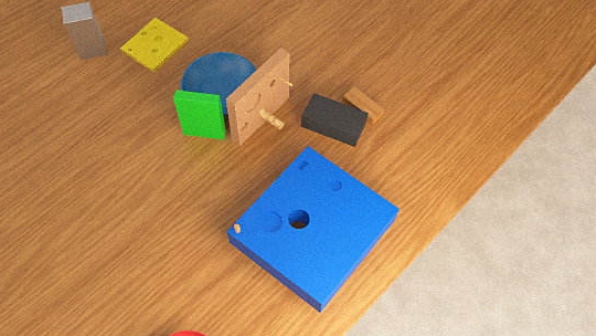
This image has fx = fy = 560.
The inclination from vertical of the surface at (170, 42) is 89°.
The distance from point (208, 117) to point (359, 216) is 323 millimeters.
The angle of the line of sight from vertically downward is 31°.
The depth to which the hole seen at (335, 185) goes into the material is 5 millimeters.
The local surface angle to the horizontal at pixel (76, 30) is 90°.
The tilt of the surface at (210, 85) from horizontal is 1°.
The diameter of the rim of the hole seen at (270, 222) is 38 millimeters.
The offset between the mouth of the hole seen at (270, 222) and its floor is 5 millimeters.
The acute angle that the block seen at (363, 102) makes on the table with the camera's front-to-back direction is 48°.
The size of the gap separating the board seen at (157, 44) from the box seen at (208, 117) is 150 millimeters.
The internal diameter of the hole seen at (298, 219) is 37 millimeters.
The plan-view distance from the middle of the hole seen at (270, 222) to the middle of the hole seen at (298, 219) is 47 millimeters.
